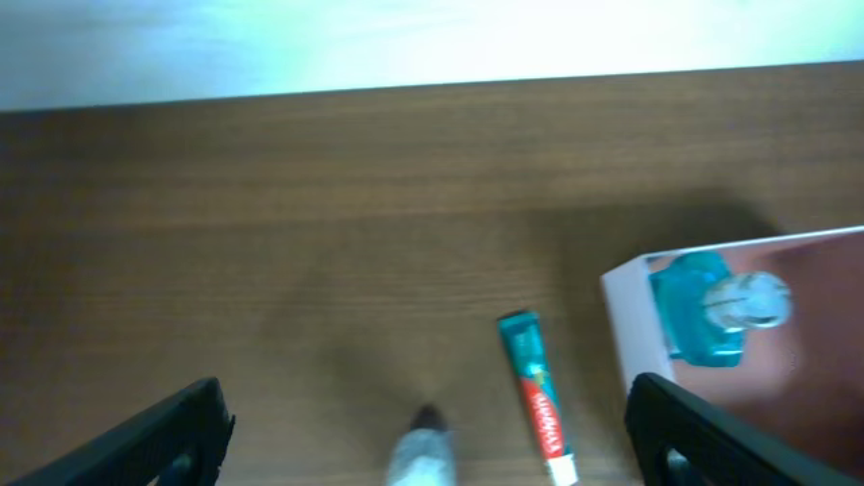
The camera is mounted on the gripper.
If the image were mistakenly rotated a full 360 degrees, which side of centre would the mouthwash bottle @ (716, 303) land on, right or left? right
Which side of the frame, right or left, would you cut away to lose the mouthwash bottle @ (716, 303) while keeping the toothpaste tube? right
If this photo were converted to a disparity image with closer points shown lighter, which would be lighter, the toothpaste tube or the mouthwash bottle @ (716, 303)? the mouthwash bottle
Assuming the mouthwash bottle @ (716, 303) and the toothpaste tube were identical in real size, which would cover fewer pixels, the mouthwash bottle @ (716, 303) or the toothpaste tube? the toothpaste tube
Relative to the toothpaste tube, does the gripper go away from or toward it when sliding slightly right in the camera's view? toward
